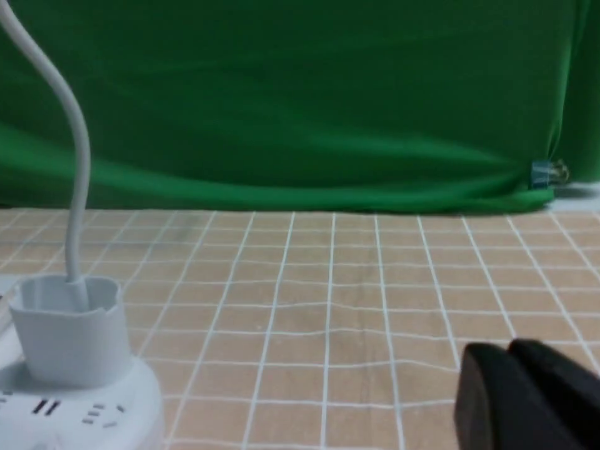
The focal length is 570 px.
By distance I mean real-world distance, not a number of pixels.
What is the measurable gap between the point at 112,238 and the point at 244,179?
0.17 m

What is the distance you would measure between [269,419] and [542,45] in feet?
1.56

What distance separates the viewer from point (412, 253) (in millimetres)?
575

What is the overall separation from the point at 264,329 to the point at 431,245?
219mm

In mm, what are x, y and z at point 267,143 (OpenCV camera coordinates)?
(-39, -96, 667)

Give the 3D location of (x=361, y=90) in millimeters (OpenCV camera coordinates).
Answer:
(69, -150, 636)

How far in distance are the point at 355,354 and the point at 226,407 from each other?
109 millimetres

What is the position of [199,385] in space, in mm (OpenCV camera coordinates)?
(-72, 115, 402)

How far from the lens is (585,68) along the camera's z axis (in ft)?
2.04

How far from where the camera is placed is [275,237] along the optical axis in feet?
1.98

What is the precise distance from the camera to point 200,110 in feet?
2.15

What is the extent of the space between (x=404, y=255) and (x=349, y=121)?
176 mm

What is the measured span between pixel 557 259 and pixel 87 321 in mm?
444

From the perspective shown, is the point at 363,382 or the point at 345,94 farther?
the point at 345,94

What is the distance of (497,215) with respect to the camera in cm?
65.3

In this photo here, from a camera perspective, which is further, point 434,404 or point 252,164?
point 252,164

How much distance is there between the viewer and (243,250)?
0.58 metres

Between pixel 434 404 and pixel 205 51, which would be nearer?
pixel 434 404

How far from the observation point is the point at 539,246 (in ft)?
1.93

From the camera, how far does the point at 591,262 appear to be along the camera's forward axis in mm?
562

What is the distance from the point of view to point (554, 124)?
64.3 centimetres
